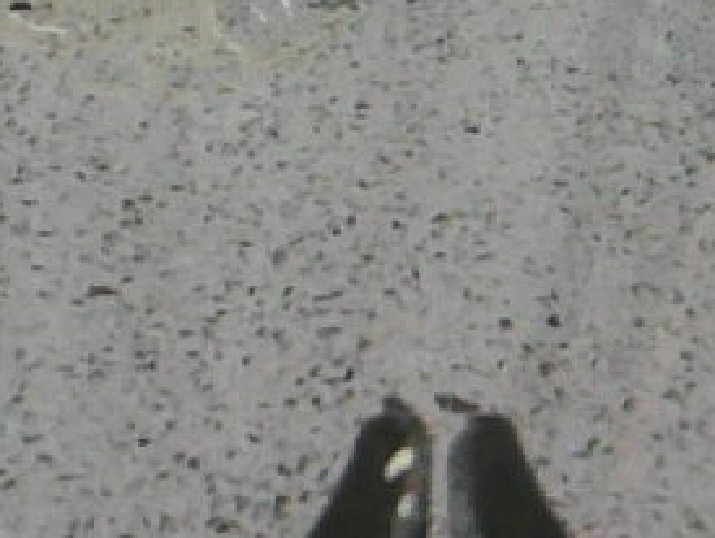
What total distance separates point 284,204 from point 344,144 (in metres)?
0.020

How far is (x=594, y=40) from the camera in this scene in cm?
26.0

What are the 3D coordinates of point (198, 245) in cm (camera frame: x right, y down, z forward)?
(-2.5, -0.4, 20.6)

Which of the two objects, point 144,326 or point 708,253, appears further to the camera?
point 708,253

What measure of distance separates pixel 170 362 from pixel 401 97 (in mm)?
78

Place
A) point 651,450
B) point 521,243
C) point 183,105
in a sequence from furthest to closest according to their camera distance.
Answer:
1. point 183,105
2. point 521,243
3. point 651,450

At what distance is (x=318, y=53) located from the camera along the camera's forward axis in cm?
24.9

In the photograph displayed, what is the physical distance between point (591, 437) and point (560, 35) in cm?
10.7

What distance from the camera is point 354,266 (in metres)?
0.205

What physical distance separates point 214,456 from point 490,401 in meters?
0.040

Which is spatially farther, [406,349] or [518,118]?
[518,118]

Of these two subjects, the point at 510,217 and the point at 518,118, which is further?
the point at 518,118

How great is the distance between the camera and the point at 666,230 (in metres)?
0.217

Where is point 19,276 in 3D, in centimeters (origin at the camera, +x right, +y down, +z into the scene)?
(-5.1, 0.1, 19.8)

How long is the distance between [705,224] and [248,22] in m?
0.099

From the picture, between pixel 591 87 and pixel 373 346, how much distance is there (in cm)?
8.5

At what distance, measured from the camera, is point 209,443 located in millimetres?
177

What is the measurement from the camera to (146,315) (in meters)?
0.193

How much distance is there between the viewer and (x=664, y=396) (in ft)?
0.619

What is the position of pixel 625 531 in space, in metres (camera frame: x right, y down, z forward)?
(0.036, 0.035, 0.171)

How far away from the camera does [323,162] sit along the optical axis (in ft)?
0.734

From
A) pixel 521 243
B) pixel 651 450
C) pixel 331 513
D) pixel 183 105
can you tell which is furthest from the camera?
pixel 183 105

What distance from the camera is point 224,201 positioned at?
0.214 m
